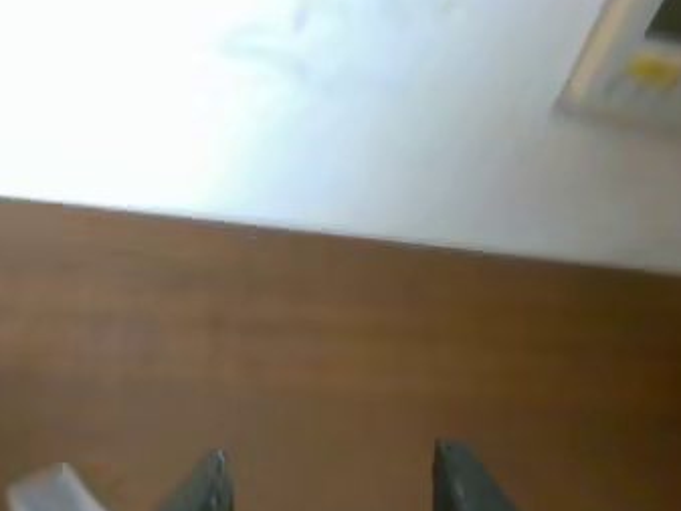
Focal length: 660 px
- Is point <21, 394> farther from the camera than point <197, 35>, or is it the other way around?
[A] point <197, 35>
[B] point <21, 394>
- [A] point <197, 35>
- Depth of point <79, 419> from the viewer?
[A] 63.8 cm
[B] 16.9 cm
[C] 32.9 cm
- [C] 32.9 cm
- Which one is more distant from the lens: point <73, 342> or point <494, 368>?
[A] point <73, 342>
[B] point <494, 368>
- [B] point <494, 368>
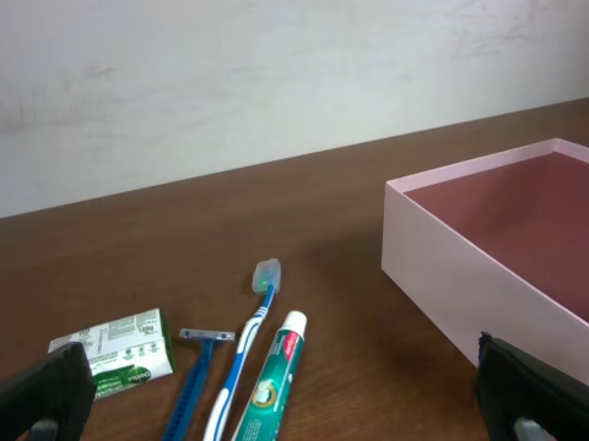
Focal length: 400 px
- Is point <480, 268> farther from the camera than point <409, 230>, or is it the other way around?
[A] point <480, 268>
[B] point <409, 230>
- [B] point <409, 230>
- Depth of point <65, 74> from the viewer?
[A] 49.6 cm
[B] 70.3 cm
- [A] 49.6 cm
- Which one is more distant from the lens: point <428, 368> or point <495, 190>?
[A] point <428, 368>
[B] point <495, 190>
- [B] point <495, 190>
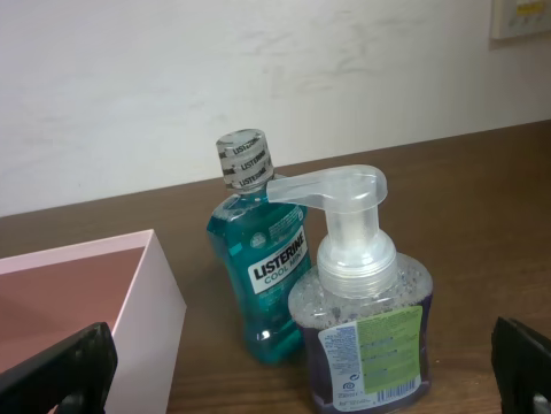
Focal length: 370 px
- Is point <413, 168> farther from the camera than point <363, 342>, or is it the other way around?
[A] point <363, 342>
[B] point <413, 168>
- [B] point <413, 168>
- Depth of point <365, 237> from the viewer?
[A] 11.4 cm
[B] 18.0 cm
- [B] 18.0 cm
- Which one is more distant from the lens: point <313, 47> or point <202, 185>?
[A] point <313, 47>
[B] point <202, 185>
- [B] point <202, 185>
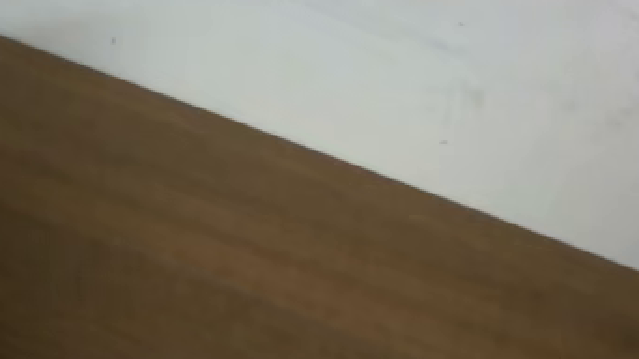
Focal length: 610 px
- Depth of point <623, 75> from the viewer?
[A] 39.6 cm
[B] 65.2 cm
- [A] 39.6 cm
